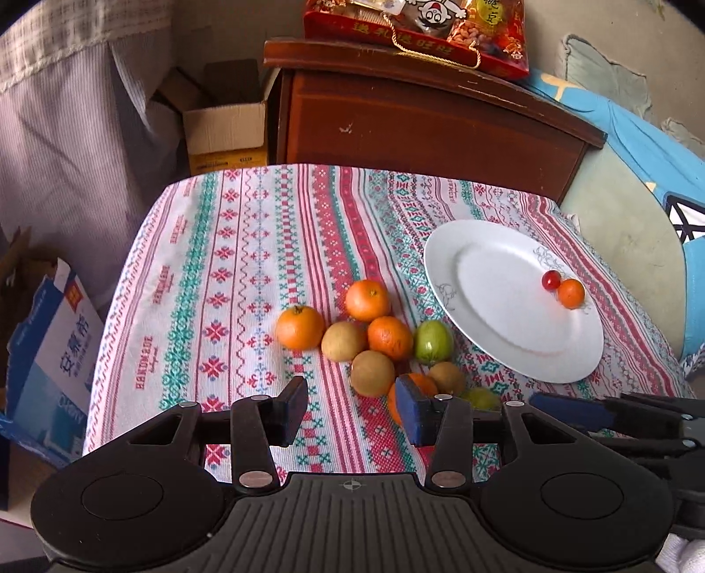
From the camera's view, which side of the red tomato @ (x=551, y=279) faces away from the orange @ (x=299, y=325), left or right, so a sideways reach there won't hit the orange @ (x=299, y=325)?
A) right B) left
A)

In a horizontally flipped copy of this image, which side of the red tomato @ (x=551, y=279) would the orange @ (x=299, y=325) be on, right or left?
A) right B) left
A)

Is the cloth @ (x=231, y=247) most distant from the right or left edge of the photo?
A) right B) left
A)

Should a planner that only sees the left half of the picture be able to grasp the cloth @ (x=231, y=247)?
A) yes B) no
A)

